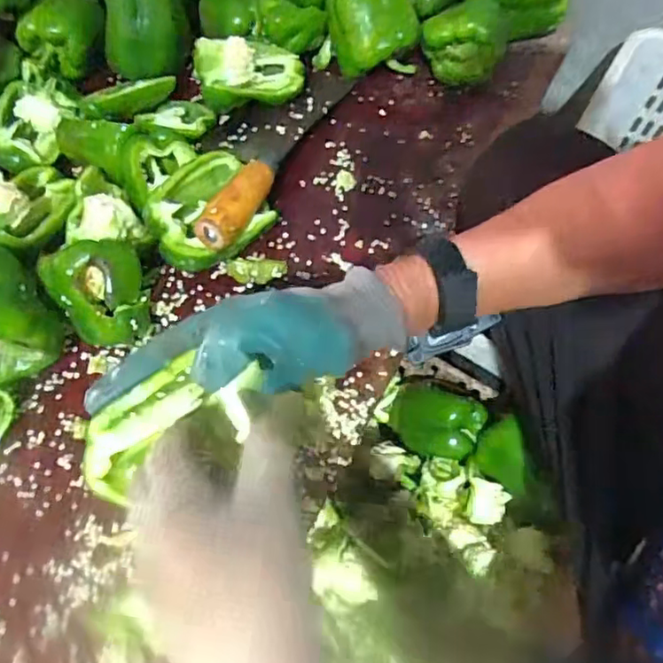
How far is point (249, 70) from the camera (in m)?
0.53
